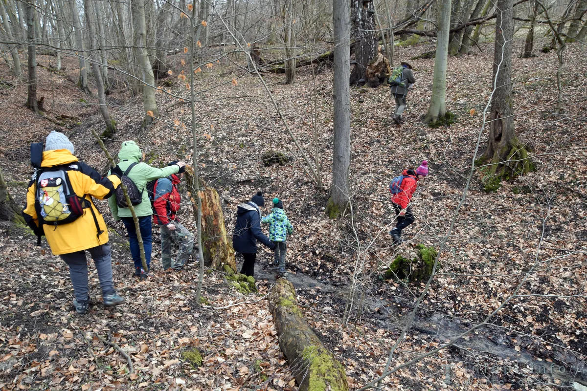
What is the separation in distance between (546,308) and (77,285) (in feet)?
22.8

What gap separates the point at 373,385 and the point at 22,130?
17616mm

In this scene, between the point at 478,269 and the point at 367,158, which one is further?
the point at 367,158

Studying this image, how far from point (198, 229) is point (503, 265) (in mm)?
5728

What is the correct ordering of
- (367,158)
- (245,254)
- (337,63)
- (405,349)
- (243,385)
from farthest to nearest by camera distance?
1. (367,158)
2. (337,63)
3. (245,254)
4. (405,349)
5. (243,385)

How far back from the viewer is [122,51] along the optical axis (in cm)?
1677

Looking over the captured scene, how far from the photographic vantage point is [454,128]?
1037 cm

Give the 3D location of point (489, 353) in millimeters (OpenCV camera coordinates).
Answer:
(3001, 2418, 5031)

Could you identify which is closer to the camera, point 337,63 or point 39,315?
point 39,315

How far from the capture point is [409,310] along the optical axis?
598 centimetres

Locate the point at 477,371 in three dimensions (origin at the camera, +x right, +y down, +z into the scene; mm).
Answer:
(2645, 2526, 4730)

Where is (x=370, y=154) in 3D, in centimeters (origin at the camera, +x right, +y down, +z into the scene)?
(241, -129, 1037)

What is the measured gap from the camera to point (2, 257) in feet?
15.4

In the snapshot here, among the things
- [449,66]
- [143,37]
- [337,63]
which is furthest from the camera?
[449,66]

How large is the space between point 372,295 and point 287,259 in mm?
2144

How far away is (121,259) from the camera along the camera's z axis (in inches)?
235

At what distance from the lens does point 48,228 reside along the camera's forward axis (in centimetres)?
338

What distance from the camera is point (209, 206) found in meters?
6.52

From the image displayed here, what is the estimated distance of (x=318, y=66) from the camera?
53.9ft

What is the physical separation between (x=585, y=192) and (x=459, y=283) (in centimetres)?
374

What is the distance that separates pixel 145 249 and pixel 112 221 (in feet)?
15.0

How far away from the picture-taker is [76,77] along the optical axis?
24.1 m

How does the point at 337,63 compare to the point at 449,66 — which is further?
the point at 449,66
